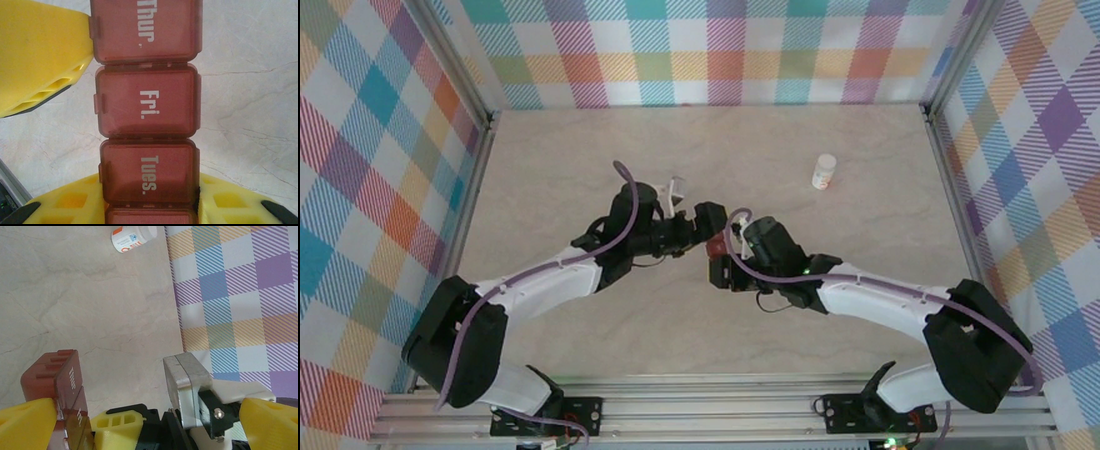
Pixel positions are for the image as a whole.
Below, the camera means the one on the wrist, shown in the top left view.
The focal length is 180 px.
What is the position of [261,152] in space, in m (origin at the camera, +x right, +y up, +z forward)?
(0.089, -0.031, 0.142)

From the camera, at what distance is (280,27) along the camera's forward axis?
0.475 feet

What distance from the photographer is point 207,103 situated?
0.556 feet

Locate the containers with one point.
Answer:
[147, 102]

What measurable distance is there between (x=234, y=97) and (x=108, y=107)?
125mm

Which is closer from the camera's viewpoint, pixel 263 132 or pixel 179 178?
pixel 179 178

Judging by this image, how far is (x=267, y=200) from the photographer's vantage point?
0.062 metres

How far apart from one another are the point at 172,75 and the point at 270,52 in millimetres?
125

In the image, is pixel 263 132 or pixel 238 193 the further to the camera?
pixel 263 132

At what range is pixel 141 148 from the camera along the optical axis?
0.234ft

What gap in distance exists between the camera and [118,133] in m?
0.073

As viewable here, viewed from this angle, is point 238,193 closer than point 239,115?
Yes

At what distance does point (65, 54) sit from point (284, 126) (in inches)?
6.03

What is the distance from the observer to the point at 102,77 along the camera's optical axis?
0.071m

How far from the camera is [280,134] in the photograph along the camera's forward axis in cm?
13.6

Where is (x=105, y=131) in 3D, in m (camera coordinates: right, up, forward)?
(-0.017, -0.008, 0.074)

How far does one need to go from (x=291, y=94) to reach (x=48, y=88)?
0.530ft

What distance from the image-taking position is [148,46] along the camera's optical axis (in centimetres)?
6.8
